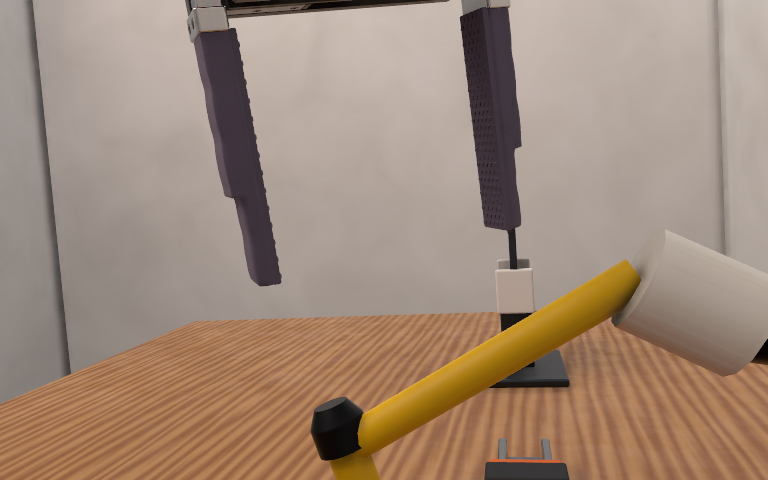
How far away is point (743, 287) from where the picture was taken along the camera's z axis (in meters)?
0.298

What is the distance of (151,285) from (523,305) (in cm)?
221.7

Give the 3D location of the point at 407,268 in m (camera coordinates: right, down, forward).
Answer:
(0.093, 0.112, 2.519)

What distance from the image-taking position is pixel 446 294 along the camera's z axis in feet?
8.194

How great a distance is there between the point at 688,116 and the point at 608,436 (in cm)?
192.3

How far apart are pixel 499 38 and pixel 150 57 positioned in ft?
8.579

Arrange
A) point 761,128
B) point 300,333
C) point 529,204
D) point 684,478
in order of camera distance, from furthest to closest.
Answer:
1. point 529,204
2. point 761,128
3. point 300,333
4. point 684,478

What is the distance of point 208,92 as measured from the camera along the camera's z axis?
0.296 metres

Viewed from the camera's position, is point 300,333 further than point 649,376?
Yes

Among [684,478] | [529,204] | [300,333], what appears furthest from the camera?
[529,204]

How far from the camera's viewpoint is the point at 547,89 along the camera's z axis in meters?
2.365

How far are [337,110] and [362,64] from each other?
0.202 m

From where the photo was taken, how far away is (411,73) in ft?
8.054

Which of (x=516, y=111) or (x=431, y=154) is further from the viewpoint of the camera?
(x=431, y=154)

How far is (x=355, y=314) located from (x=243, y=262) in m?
0.516

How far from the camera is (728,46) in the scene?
7.058ft

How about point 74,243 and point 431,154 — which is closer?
point 431,154

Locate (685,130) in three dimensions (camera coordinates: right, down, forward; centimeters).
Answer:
(107.8, -39.1, 228.7)

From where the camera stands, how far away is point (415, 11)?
243.3cm

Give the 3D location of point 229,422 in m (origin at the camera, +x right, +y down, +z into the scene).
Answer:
(-0.195, 0.230, 0.806)

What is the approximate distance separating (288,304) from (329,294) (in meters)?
0.181

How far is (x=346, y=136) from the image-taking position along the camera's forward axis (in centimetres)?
252.3

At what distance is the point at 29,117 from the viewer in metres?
2.722
